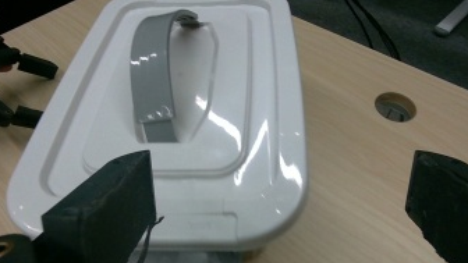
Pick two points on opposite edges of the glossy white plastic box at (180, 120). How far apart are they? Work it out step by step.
Physical size: about 16.8 cm
Endpoints: (41, 120), (302, 120)
Size in the image = 302 - 41 = 261 px
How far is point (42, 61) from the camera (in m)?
0.393
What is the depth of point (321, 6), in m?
1.654
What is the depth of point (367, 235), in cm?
27.9
